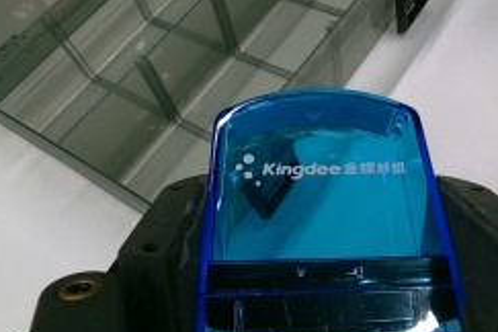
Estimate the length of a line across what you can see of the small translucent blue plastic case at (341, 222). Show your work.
True size ≈ 5.1 cm
Opposite edges: (205, 228), (443, 218)
Size in the image = √((443 − 205)² + (228 − 218)²) = 238 px
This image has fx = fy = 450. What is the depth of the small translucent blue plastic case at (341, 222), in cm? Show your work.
Depth = focal length × true size / size in the image = 450 × 5.1 / 238 = 9.6 cm
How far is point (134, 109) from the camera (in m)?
0.224
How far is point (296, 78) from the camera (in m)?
0.163
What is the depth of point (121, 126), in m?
0.220
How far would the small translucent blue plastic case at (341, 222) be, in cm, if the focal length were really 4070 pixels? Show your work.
Depth = focal length × true size / size in the image = 4070 × 5.1 / 238 = 87.2 cm
